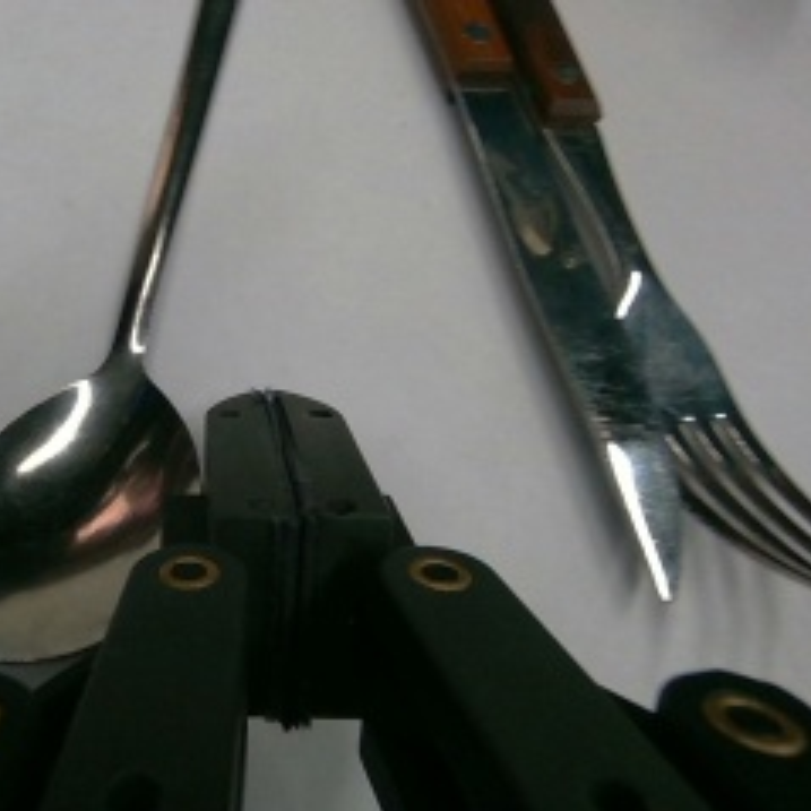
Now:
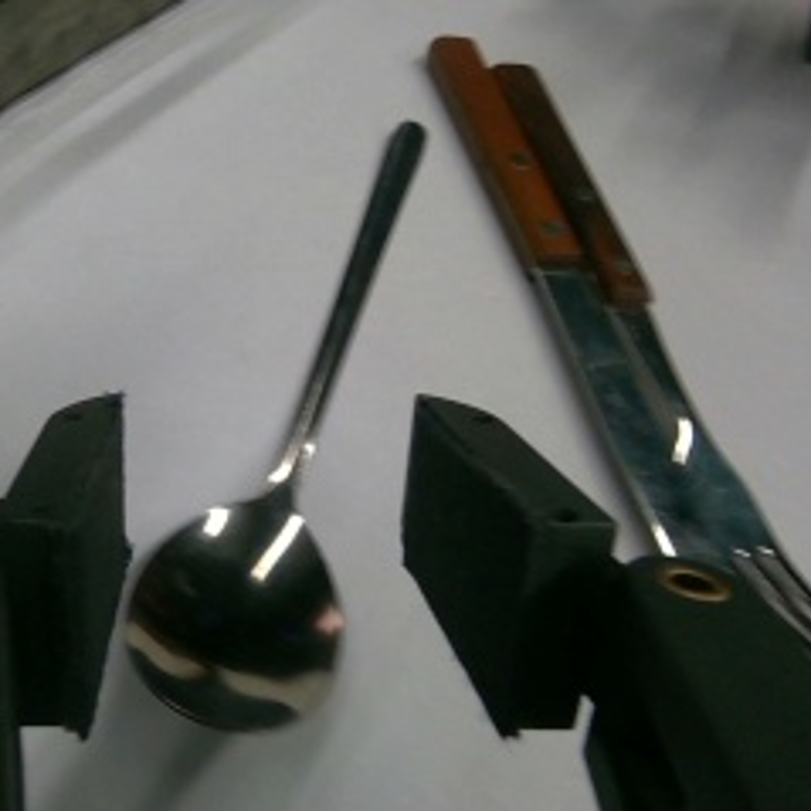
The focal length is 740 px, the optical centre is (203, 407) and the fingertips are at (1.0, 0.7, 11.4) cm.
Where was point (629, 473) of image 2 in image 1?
[549, 329]
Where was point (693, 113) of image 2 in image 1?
out of view
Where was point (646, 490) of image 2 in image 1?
[568, 347]
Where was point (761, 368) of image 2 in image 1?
[740, 198]
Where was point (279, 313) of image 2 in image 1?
[123, 152]
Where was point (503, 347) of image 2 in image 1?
[413, 185]
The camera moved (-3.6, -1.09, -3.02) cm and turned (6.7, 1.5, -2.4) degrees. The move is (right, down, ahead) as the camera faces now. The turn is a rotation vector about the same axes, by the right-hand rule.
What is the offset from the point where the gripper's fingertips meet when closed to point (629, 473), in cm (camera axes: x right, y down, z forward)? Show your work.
In image 1: (549, 329)
Lens distortion: small
Without the rotation = (549, 329) rotated by (-6.7, -1.5, 2.4) degrees = (525, 430)
Disparity in x = 525 − 629 = -104 px
Pixels from centre = 525 − 203 = 322 px
Depth = (focal length × move right − pixels from centre × move ahead) ÷ disparity = (740 × (-3.6) − 322 × (-3.02)) ÷ (-104) = (-2664 − (-972.44)) ÷ (-104) = -1691.56 ÷ (-104) = 16.3 cm
Right of the camera = (x − centre x) × depth ÷ focal length = (629 − 203) × 16.3 ÷ 740 = 9.4 cm
Down from the camera = (y − centre y) × depth ÷ focal length = (473 − 407) × 16.3 ÷ 740 = 1.5 cm
Offset = (right, down, depth) − fingertips = (9.4, 1.5, 16.3) − (1.0, 0.7, 11.4) = (8.4, 0.8, 4.9) cm
Between the fingers? no
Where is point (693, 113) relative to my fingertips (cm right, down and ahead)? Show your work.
In image 1: out of view, so can't triangulate
Depth by eye ≈ 25.7 cm
Right of the camera ≈ 17.2 cm
Down from the camera ≈ -10.4 cm
Offset = (right, down, depth) − fingertips = (17.2, -10.4, 25.7) − (1.0, 0.7, 11.4) = (16.2, -11.1, 14.3) cm
Between the fingers? no
